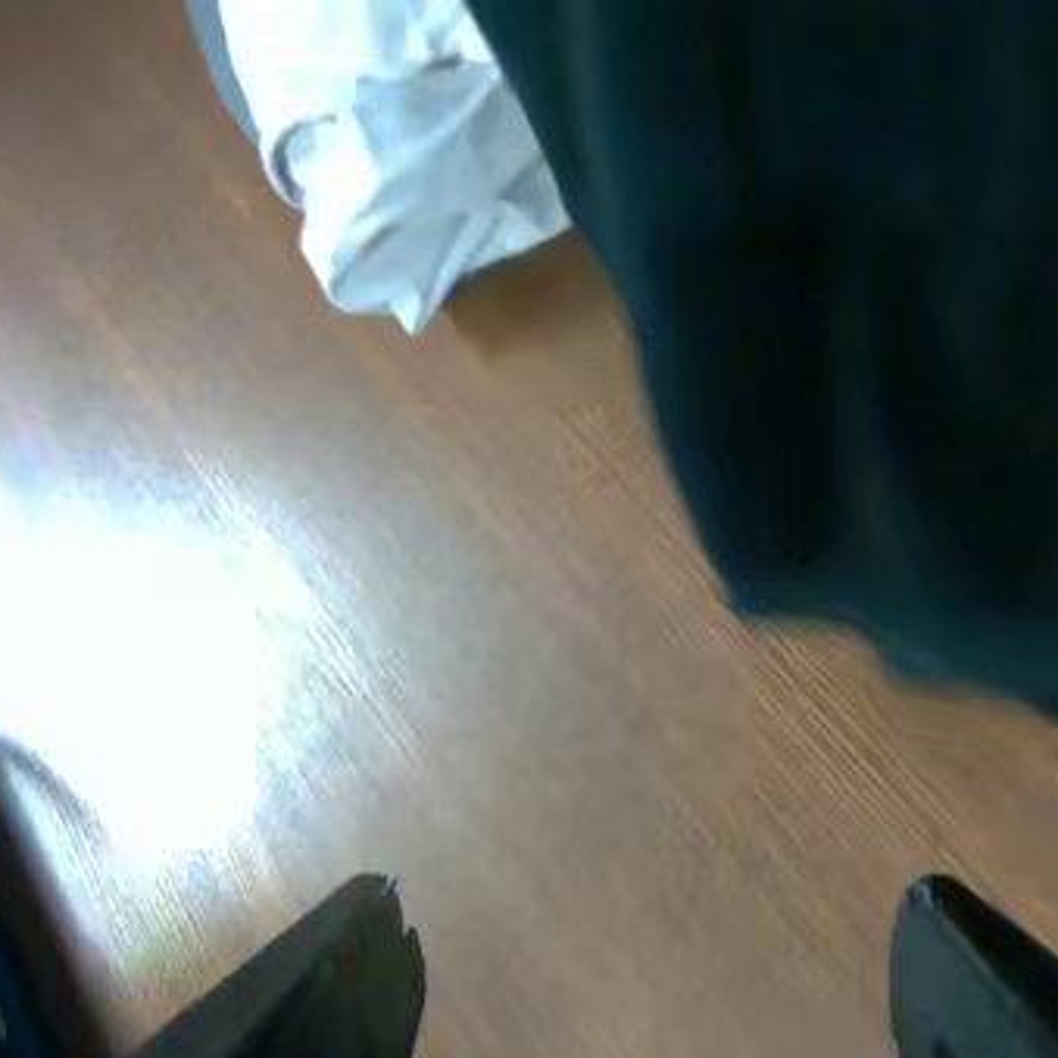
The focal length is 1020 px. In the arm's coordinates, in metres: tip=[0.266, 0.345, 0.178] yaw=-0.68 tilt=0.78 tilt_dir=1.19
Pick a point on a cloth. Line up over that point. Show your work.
Cloth: at (382, 113)
Going straight down, the gripper lands at: (847, 898)
Gap right in the picture: about -0.118 m
Gap up in the picture: about 0.221 m
Picture right, in the arm's axes = (cos(yaw), sin(yaw)) = (cos(-0.68), sin(-0.68)) = (0.778, -0.629)
Picture up, in the arm's axes = (-sin(yaw), cos(yaw)) = (0.629, 0.778)
Move = gap right * picture right + gap up * picture up = -0.118 * (0.778, -0.629) + 0.221 * (0.629, 0.778) = (0.047, 0.246) m
Target = tip + move = (0.266, 0.345) + (0.047, 0.246) = (0.313, 0.591) m
Distance to move = sqrt(0.047^2 + 0.246^2) = 0.250 m
Lined up before moving (within 0.02 m)? 0.250 >= 0.02, so no
